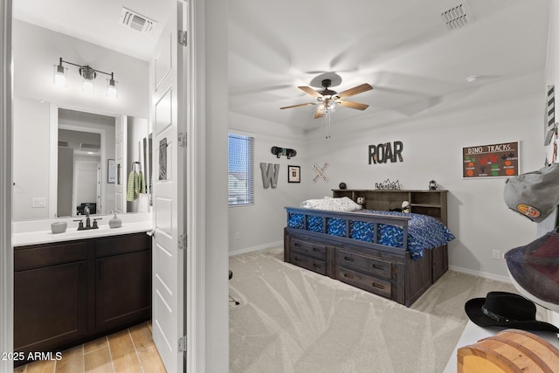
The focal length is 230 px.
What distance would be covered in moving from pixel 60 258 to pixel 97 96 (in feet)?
5.49

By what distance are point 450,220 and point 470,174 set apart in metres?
0.76

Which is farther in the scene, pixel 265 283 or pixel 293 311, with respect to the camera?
pixel 265 283

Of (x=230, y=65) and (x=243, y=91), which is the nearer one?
(x=230, y=65)

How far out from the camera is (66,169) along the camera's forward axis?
2297 millimetres

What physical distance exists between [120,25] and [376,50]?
260 centimetres

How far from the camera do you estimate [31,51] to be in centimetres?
215

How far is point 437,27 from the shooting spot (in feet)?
7.35

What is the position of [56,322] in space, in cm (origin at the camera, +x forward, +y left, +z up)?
(181, 173, -106)

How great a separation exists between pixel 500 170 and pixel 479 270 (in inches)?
57.4

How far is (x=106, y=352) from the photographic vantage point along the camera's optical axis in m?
1.89

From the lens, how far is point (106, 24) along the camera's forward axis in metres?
2.18

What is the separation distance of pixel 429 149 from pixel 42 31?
5072 mm

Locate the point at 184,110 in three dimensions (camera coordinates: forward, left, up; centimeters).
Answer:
(152, 62, 49)

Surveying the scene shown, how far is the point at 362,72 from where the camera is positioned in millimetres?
3092

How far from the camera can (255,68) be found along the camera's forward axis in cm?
300

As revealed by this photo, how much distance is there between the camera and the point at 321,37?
94.5 inches

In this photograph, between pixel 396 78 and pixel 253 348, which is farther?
pixel 396 78

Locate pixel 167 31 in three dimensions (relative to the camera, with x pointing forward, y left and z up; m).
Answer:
(1.72, 0.83, 1.14)

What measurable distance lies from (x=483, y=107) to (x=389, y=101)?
1.28 metres

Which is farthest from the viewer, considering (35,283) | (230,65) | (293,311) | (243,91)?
(243,91)

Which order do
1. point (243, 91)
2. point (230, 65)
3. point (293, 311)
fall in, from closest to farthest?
point (293, 311), point (230, 65), point (243, 91)

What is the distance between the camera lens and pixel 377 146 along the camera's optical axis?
14.9 feet
